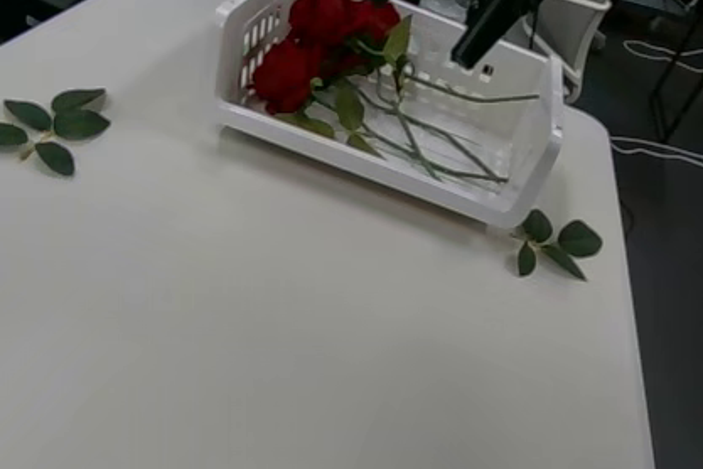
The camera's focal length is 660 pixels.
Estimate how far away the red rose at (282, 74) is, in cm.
72.1
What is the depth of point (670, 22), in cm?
386.0
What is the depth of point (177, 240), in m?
0.57
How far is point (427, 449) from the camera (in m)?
0.49
